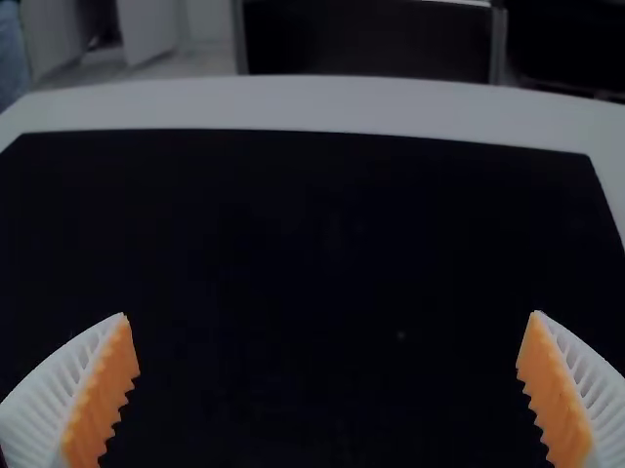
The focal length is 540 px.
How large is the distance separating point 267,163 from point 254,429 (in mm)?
394

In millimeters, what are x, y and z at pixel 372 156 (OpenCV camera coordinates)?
(69, -114, 695)

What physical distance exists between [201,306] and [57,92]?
873mm

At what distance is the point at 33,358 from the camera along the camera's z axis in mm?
439

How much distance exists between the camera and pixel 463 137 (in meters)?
0.751

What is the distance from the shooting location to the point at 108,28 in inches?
153.61

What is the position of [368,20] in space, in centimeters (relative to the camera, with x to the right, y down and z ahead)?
(13.7, -62.4, 138.8)

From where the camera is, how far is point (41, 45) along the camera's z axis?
11.025 ft

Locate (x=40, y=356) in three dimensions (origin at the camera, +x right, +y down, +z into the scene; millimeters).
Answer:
(-267, 108, 441)

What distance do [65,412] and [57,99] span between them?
113.6 centimetres

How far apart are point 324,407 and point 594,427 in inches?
12.97

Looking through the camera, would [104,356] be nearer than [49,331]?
Yes

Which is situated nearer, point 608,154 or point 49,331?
point 49,331

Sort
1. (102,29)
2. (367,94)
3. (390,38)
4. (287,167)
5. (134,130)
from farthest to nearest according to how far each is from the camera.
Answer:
(102,29) > (390,38) > (367,94) > (134,130) > (287,167)

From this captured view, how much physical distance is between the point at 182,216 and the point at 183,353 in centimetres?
20.9

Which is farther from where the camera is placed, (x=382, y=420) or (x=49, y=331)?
(x=49, y=331)

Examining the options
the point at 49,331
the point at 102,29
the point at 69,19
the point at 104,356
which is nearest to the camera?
the point at 104,356

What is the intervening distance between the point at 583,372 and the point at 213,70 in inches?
133.31

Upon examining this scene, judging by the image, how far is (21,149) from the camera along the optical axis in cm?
81.0

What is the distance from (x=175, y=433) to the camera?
1.252 ft

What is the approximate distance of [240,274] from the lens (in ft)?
1.723

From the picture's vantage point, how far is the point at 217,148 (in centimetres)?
73.5

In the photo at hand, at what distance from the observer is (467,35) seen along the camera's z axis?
1340 mm
